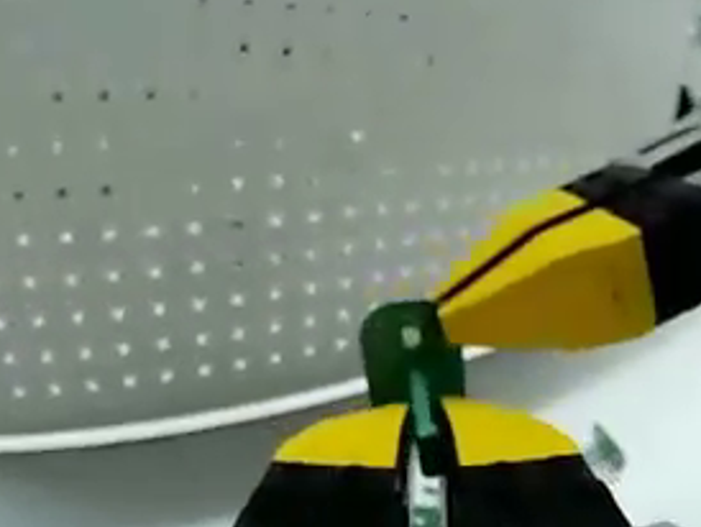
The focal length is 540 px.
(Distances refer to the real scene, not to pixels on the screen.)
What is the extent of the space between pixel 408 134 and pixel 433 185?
0.151 feet

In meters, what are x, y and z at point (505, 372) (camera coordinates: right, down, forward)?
(0.130, 0.098, 0.454)

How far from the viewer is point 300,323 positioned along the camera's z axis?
1.225 ft

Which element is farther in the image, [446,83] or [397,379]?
[446,83]

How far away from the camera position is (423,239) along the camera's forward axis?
394mm

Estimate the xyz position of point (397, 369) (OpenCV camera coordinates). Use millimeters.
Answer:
(11, 26, 132)

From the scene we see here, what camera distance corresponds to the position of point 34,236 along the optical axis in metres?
0.266

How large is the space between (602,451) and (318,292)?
0.233 meters

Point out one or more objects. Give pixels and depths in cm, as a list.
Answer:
- plate [257, 88]: 29.1 cm

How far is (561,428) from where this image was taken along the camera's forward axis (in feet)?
1.265

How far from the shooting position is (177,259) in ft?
1.027

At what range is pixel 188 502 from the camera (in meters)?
0.306

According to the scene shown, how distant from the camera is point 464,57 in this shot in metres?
0.345

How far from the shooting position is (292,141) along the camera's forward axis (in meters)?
0.315

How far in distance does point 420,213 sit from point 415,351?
0.856ft

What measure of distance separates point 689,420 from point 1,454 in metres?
0.513

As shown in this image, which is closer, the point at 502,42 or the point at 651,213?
the point at 651,213

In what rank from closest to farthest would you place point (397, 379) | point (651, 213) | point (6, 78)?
point (651, 213) → point (397, 379) → point (6, 78)
